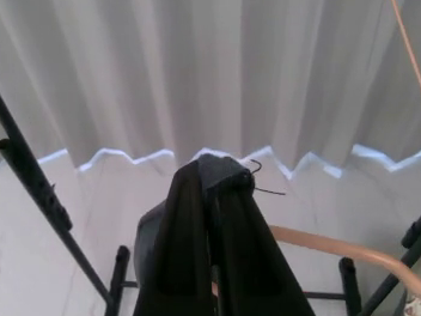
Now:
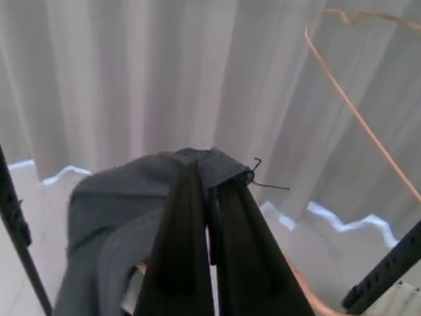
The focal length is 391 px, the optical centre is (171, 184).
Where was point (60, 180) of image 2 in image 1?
[95, 163]
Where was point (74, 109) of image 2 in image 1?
[96, 90]
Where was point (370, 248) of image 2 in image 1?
out of view
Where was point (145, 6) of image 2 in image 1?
out of view
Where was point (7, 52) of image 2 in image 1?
[20, 44]
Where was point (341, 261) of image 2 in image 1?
[397, 202]
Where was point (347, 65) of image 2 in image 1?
out of view
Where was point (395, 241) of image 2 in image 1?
out of view
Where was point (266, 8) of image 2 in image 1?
out of view
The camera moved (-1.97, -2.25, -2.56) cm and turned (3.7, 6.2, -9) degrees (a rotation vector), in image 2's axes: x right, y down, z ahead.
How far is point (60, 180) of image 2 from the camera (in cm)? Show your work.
Match in image 1: (95, 163)
Lens distortion: small
Without the rotation = (95, 163) rotated by (-3.7, -6.2, 9) degrees = (53, 173)
Disparity in x = 53 - 60 = -7 px, too small to triangulate
Depth ≈ 153.9 cm
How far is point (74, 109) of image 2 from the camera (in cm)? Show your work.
Match in image 1: (96, 90)
Lens distortion: small
Without the rotation = (96, 90) rotated by (-3.7, -6.2, 9) degrees = (67, 100)
Disparity in y = 100 - 109 = -9 px, too small to triangulate
Depth ≈ 134.7 cm
